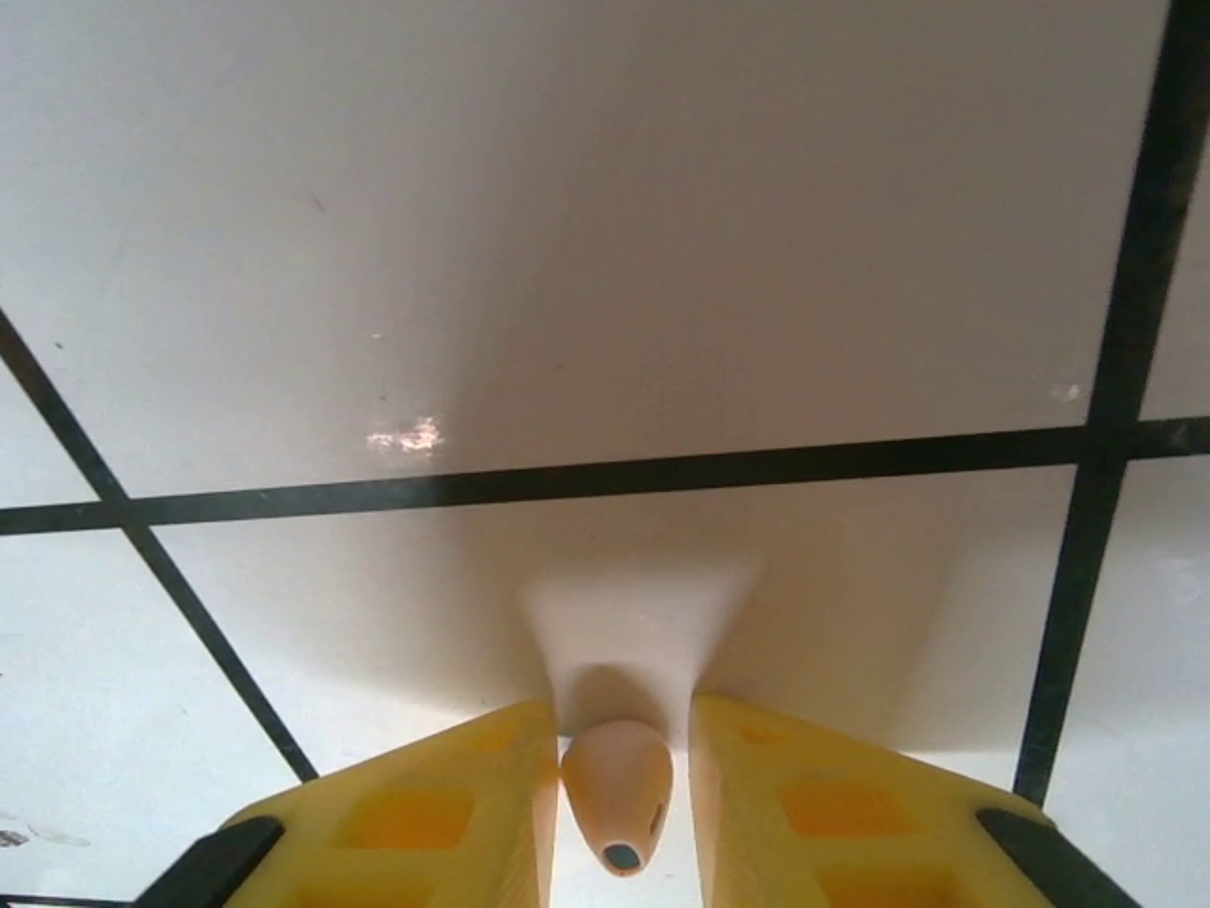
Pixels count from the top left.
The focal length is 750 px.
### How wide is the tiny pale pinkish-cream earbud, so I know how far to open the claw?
0.012 meters

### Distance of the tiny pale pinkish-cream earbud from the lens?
0.089 meters

